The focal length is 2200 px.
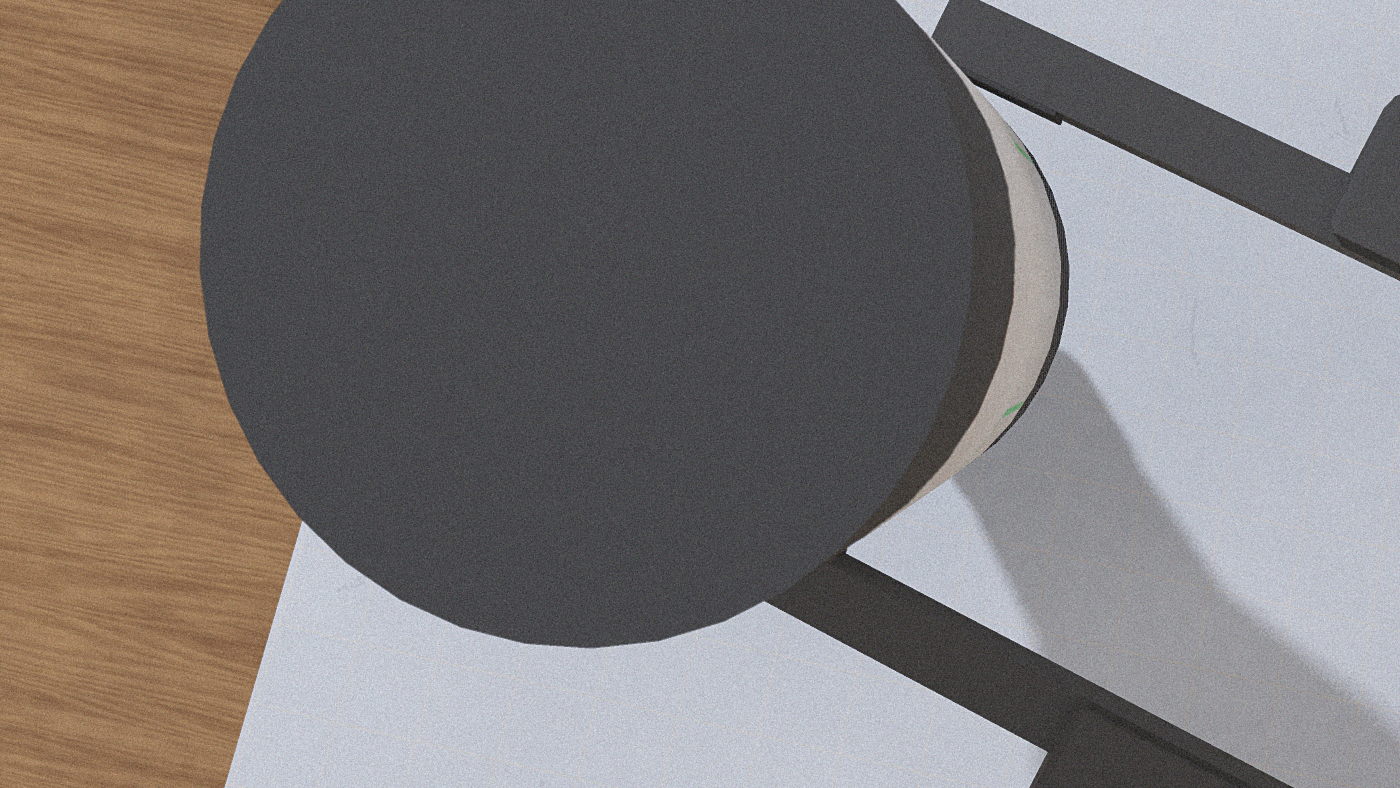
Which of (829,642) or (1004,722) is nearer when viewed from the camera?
(1004,722)

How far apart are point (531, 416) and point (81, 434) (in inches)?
44.92

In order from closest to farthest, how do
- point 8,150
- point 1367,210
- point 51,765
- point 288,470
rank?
point 288,470 → point 1367,210 → point 51,765 → point 8,150

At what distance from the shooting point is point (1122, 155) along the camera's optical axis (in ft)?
1.39

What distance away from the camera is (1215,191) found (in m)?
0.27

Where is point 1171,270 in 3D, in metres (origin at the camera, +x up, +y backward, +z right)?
(0.023, -0.417, 0.089)

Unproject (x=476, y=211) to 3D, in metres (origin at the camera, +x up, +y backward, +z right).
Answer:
(0.014, -0.166, -0.017)

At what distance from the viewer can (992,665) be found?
0.878 ft

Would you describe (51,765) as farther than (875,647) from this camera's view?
Yes

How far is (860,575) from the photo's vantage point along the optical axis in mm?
274

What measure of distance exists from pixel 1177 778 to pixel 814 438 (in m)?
0.12

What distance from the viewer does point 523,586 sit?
0.17 metres

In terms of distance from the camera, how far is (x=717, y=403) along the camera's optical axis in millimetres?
162

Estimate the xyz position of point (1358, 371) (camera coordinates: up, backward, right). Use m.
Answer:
(0.004, -0.411, 0.123)

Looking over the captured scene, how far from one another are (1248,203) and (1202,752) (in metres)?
0.07

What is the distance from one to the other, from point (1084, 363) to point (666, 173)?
26.0 cm

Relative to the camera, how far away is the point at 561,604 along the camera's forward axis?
0.543 feet

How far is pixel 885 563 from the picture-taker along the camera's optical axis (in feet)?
1.31

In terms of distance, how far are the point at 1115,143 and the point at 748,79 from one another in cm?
11.9

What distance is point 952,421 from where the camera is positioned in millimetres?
175

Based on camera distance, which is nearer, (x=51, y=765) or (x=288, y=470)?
(x=288, y=470)

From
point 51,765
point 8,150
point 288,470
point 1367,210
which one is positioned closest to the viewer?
point 288,470
